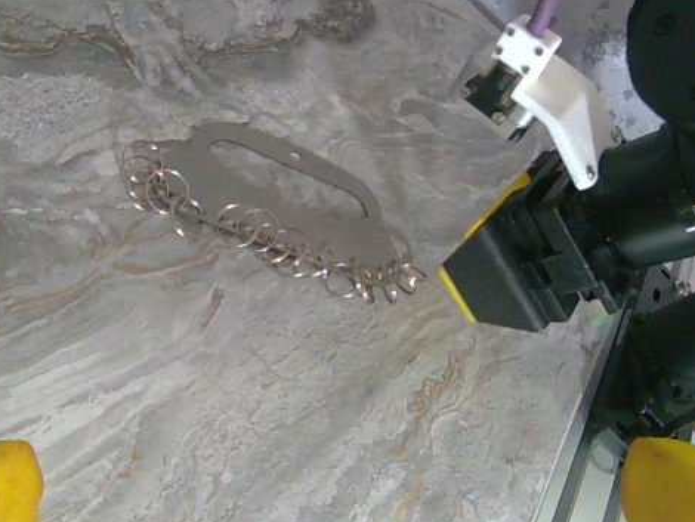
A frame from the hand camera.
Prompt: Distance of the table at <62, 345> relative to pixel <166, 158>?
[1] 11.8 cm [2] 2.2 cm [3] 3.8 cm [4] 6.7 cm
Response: [1]

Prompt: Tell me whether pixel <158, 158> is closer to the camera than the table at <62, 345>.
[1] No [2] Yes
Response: [1]

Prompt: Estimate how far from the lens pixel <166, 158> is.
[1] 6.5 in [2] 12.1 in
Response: [2]

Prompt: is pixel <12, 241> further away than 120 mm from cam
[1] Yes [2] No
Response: [1]

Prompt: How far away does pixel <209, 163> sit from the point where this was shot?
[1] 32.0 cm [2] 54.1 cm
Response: [1]

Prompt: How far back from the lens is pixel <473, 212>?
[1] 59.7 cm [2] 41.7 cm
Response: [2]

